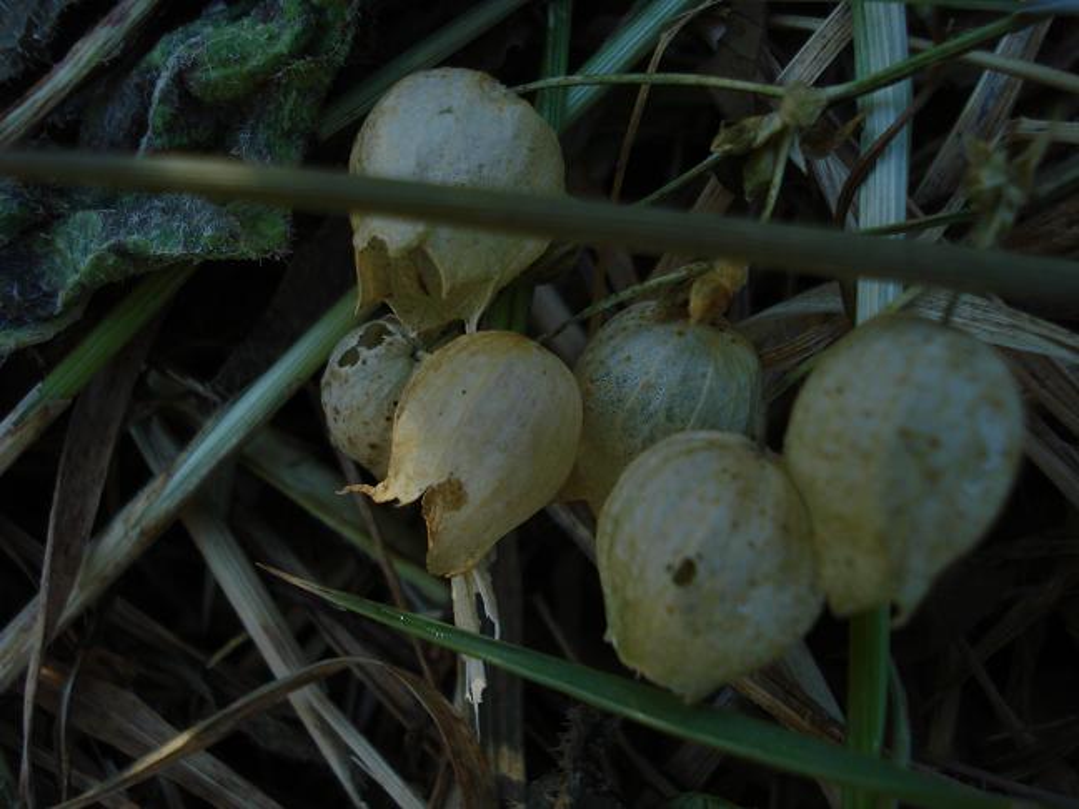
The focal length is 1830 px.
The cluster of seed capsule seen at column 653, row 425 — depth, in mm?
95 mm
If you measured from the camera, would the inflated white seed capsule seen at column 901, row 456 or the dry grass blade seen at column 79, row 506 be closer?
the inflated white seed capsule
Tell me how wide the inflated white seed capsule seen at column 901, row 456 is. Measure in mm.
13 mm
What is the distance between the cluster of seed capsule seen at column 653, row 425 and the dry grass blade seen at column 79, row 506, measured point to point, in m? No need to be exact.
0.04 m
